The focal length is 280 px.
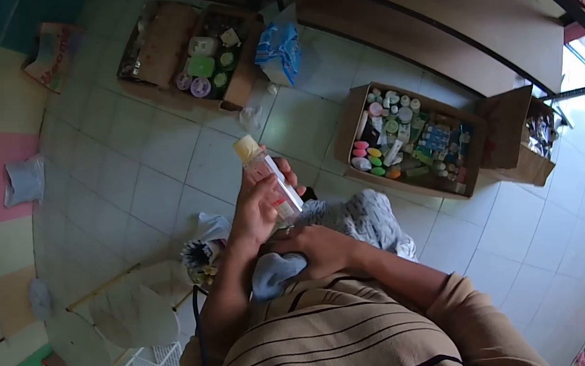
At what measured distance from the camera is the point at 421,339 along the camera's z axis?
0.648 ft

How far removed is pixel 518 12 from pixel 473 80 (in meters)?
0.410

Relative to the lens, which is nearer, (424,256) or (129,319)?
(129,319)

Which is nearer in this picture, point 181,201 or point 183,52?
point 183,52

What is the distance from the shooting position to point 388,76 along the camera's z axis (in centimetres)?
111.9

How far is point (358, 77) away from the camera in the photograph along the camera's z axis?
1136 millimetres

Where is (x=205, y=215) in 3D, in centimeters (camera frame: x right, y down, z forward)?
(-40.2, 14.9, 123.6)

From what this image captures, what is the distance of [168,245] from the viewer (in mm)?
1359

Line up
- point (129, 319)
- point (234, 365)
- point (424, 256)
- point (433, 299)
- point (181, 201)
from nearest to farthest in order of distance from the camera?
point (234, 365), point (433, 299), point (129, 319), point (424, 256), point (181, 201)

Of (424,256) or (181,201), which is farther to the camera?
(181,201)

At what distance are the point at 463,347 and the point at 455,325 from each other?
0.135ft

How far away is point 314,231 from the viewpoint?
38.4 cm

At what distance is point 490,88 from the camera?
1.047m

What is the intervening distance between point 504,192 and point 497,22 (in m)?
0.838

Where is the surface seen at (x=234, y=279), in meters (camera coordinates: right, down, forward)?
(-0.083, 0.134, 0.372)

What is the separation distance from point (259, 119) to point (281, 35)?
0.446 m

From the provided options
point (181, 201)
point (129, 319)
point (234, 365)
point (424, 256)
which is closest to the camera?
point (234, 365)

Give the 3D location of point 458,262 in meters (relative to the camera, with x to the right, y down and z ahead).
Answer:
(0.793, 0.402, 1.145)

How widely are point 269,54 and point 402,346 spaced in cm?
87.8

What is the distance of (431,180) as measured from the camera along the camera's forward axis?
108.1cm

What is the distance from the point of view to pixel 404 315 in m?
0.232

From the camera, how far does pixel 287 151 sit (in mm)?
1215

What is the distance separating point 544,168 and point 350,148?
0.808 metres
